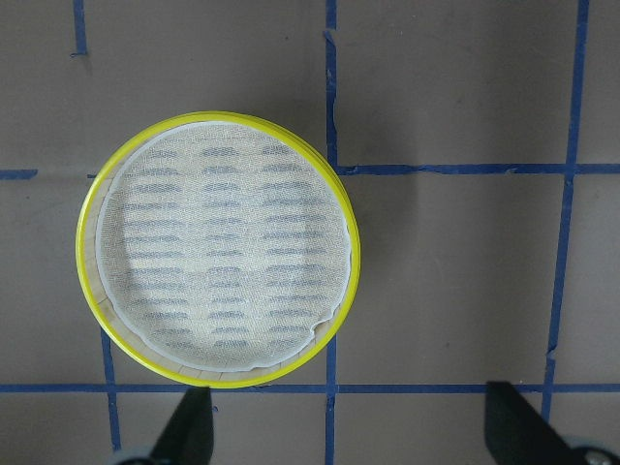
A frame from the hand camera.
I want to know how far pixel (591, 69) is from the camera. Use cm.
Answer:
43.3
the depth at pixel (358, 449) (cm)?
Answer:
51.3
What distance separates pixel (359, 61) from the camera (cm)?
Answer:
43.6
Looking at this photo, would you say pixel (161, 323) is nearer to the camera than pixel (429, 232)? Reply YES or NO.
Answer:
YES
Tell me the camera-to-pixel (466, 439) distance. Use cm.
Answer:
50.8
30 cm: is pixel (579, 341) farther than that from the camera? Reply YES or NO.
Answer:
YES
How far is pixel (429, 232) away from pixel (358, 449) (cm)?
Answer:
26.1
